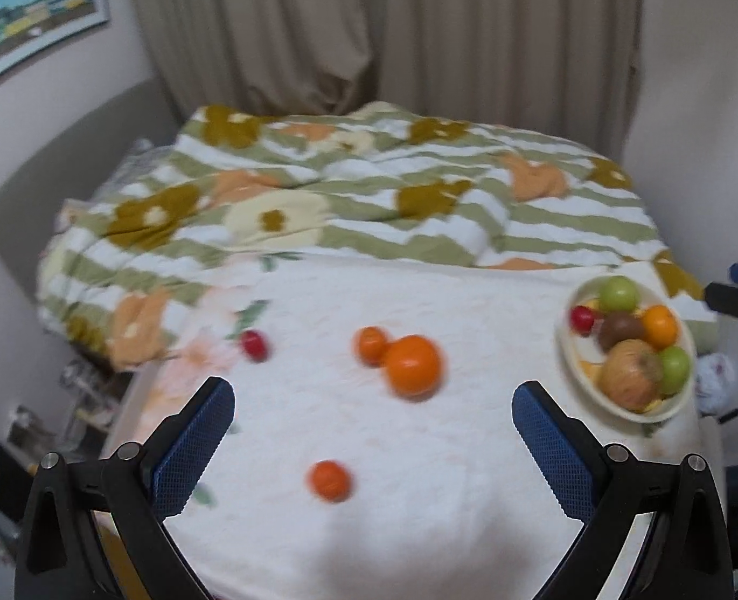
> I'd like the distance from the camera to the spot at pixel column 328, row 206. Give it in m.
Maybe 0.781m.
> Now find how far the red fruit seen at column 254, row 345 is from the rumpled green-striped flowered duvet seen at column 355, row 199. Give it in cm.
Just about 56.0cm.
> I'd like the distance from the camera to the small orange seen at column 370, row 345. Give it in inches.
Estimated at 12.6in.
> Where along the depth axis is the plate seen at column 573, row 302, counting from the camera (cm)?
It's 33.0cm away.
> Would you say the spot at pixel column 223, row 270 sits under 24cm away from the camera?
No.
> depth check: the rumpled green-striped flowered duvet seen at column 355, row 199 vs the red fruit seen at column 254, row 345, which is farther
Farther: the rumpled green-striped flowered duvet
